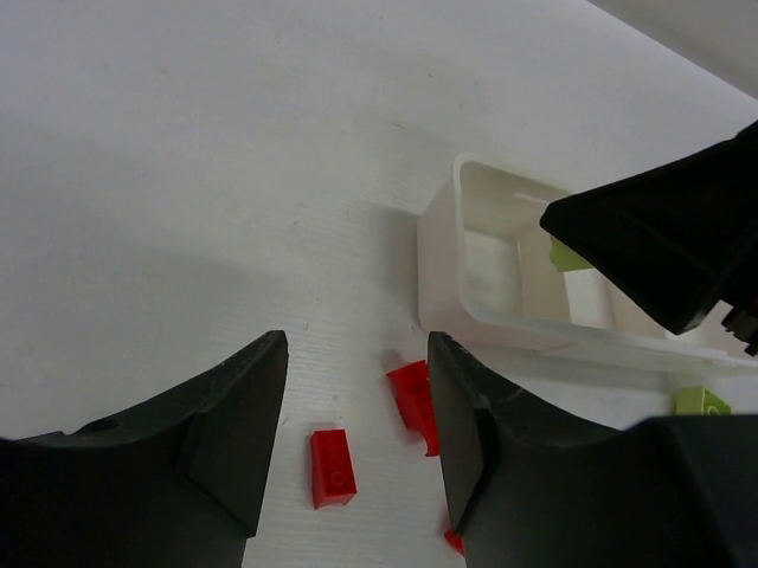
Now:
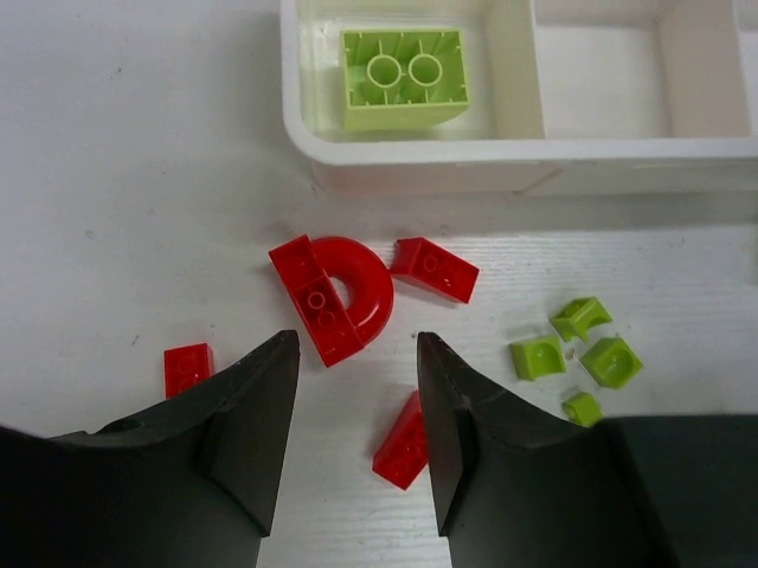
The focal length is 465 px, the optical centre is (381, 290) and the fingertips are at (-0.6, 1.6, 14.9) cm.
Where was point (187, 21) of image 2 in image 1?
[342, 201]
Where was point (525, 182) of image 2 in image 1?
[548, 347]
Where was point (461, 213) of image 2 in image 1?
[501, 360]
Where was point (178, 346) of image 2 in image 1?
[323, 429]
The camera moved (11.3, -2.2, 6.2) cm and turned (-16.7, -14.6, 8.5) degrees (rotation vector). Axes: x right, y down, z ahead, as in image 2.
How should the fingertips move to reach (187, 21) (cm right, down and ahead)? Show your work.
Same point in image 1: (342, 201)
Lens distortion: small
With the camera's turn undone = (342, 201) rotated by (16.7, 14.6, -8.5) degrees = (439, 45)
Parallax in x = 439 - 187 = 252 px
Pixels from centre = 439 - 381 = 58 px
Depth = (focal length · move right - pixels from centre · move ahead) / parallax = (465 · 11.3 - 58 · 6.2) / 252 = (5254.5 - 359.6) / 252 = 4894.9 / 252 = 19.4 cm
Right of the camera ≈ -8.2 cm
Down from the camera ≈ -11.4 cm
From the fingertips = (right, down, depth) - fingertips = (-8.2, -11.4, 19.4) - (-0.6, 1.6, 14.9) = (-7.6, -13.0, 4.5) cm
Between the fingers? no
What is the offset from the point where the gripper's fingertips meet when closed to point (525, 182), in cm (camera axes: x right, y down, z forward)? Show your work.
Same point in image 1: (548, 347)
Lens distortion: small
With the camera's turn undone = (548, 347) rotated by (16.7, 14.6, -8.5) degrees = (700, 169)
Parallax in x = 700 - 525 = 175 px
Pixels from centre = 700 - 381 = 319 px
Depth = (focal length · move right - pixels from centre · move ahead) / parallax = (465 · 11.3 - 319 · 6.2) / 175 = (5254.5 - 1977.8) / 175 = 3276.7 / 175 = 18.7 cm
Right of the camera = (x - centre x) · depth / focal length = (525 - 381) · 18.7 / 465 = 5.8 cm
Down from the camera = (y - centre y) · depth / focal length = (182 - 290) · 18.7 / 465 = -4.3 cm
From the fingertips = (right, down, depth) - fingertips = (5.8, -4.3, 18.7) - (-0.6, 1.6, 14.9) = (6.4, -5.9, 3.8) cm
Between the fingers? no
